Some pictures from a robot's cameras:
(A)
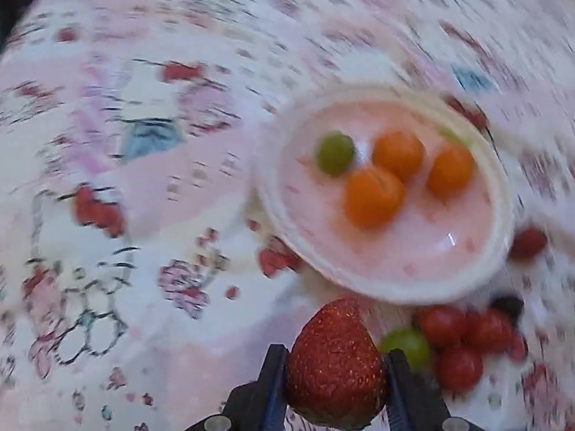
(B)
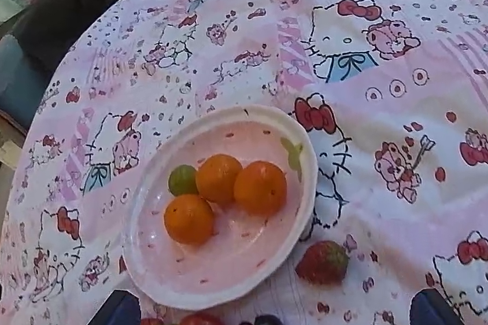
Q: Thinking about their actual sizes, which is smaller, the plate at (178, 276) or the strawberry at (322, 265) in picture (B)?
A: the strawberry
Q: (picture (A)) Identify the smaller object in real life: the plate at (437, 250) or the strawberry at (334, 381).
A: the strawberry
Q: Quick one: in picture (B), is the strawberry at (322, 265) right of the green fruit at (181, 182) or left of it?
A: right
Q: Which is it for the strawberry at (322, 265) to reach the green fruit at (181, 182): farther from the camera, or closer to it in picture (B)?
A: farther
